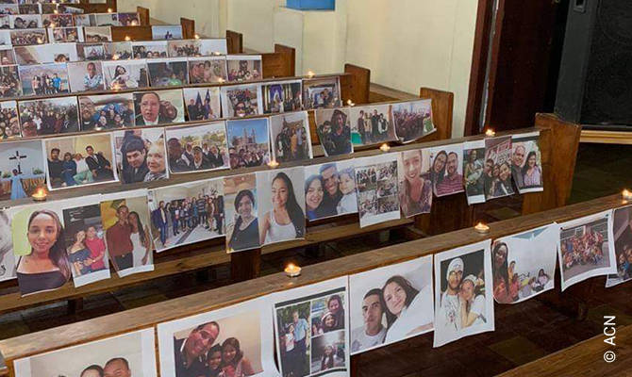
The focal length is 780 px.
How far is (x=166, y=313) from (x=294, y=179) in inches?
67.3

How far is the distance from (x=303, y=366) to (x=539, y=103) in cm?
549

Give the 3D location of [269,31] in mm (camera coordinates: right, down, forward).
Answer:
(-591, -1989, 9844)

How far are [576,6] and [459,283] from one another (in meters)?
3.14

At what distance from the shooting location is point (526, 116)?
7.50 metres

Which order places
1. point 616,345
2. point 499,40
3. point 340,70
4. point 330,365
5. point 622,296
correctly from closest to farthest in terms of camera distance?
1. point 330,365
2. point 616,345
3. point 622,296
4. point 499,40
5. point 340,70

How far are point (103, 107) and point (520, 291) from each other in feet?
10.9

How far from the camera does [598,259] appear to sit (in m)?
3.77

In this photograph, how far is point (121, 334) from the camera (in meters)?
2.35

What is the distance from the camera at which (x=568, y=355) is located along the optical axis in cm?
325

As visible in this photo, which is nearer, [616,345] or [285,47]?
[616,345]

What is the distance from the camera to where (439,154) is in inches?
185

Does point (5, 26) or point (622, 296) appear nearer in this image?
point (622, 296)

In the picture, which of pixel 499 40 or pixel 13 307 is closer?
pixel 13 307

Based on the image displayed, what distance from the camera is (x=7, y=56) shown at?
732cm

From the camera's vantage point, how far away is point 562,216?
3.64 metres

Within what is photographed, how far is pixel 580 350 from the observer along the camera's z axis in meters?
3.31

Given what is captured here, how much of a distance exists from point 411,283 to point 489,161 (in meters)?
2.07

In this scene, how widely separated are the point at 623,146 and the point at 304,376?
6567 mm

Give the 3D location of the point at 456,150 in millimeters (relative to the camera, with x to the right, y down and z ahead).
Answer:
(857, -234, 4754)

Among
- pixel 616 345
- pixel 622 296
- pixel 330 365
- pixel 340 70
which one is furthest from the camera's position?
pixel 340 70

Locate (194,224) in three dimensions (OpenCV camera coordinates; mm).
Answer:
(-607, 182, 3895)

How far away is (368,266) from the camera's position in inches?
113
